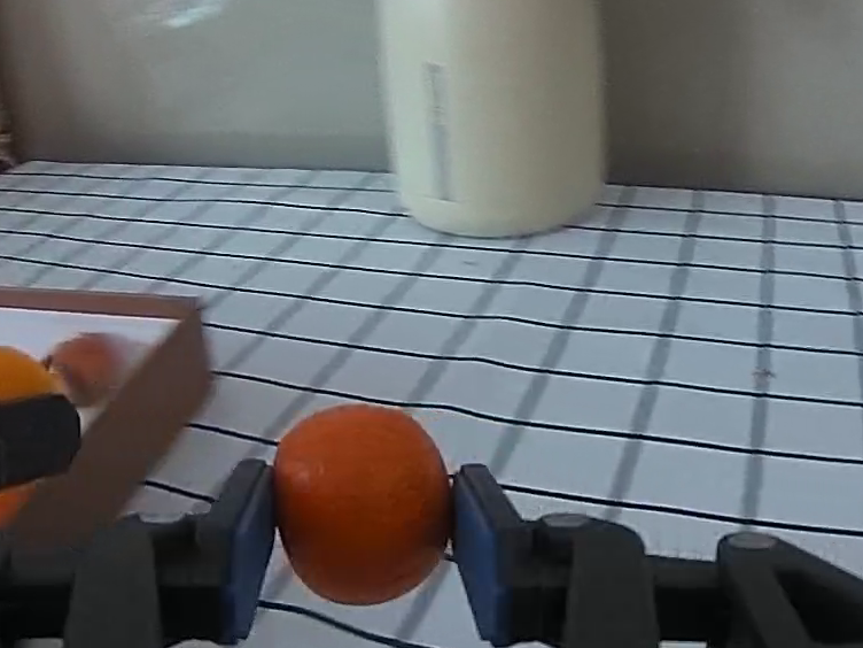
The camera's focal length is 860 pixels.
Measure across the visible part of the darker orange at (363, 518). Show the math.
Physical span ~ 3.4 cm
Opposite edges: (358, 404), (368, 606)
Span in the image = sqrt((368 - 358)**2 + (606 - 404)**2) = 202 px
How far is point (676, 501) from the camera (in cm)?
27.9
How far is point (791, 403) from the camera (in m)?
0.317
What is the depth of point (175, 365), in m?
0.342
